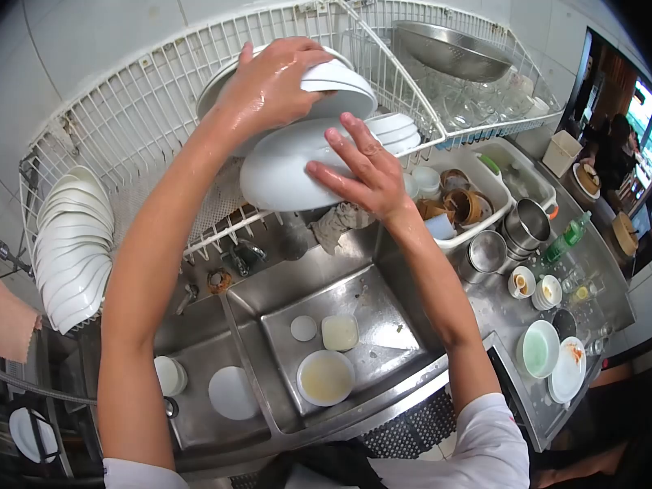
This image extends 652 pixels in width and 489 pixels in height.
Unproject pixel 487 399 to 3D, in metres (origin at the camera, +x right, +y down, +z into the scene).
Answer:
(0.209, 0.193, 0.222)

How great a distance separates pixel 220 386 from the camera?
2.796ft

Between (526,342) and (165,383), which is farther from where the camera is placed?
(165,383)

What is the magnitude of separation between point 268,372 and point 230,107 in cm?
101.4

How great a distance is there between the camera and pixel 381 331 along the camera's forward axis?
40.56 inches

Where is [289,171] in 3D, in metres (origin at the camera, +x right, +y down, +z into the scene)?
(-0.041, -0.082, 0.273)

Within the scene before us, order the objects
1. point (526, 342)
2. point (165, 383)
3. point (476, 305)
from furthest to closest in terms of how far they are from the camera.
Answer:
point (165, 383)
point (476, 305)
point (526, 342)

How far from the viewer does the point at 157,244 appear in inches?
6.63

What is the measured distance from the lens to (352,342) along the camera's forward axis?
998 mm

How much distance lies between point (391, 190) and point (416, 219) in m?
0.09

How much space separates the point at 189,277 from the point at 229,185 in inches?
21.10

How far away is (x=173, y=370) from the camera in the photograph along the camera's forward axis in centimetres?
84.4

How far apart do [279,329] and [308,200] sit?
2.979 ft

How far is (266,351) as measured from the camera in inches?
38.76

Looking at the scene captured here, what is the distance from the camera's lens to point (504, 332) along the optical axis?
0.62 metres

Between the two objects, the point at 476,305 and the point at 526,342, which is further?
the point at 476,305

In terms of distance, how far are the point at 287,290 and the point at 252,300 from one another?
165 millimetres

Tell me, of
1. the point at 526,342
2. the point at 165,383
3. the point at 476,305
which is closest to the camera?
the point at 526,342

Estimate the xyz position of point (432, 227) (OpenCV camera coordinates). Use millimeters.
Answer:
(297, -49, 651)

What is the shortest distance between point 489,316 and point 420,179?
1.753 feet

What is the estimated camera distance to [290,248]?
2.703ft

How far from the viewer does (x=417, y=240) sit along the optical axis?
331mm
